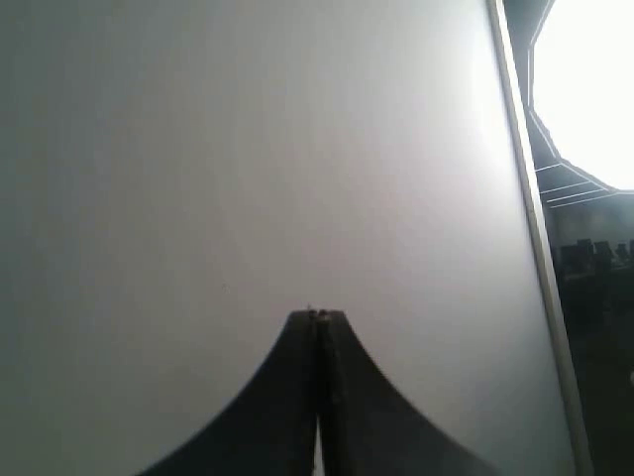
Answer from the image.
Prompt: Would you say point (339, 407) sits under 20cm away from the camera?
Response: Yes

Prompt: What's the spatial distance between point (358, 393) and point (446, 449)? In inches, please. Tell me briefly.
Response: Point (358, 393) and point (446, 449) sit about 0.7in from each other.

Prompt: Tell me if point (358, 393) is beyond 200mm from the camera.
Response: No

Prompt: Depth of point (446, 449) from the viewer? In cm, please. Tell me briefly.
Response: Looking through the camera, point (446, 449) is about 6.6cm away.

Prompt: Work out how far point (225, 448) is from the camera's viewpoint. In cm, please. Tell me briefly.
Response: Point (225, 448) lies at roughly 6.5cm from the camera.

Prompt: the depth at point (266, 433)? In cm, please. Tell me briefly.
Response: Point (266, 433) sits 6.8cm from the camera.

